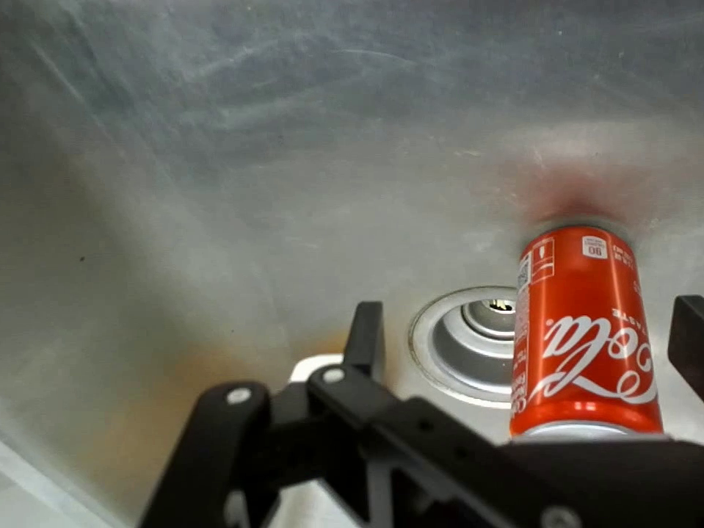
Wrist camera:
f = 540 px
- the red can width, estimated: 5 cm.
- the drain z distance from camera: 37 cm.
